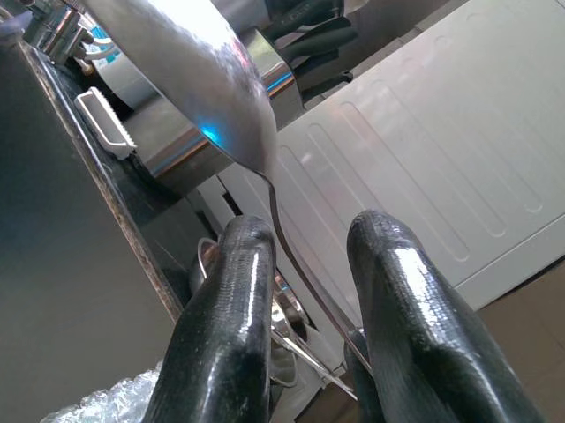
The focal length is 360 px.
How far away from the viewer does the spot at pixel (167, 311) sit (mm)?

approx. 314 mm

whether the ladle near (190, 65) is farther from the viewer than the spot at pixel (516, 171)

no

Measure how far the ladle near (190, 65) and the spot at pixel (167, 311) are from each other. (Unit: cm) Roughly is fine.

approx. 27 cm

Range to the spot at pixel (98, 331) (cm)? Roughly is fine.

approx. 32 cm

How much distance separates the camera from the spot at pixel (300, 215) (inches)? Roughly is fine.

approx. 28 in

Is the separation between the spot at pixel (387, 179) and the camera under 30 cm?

no

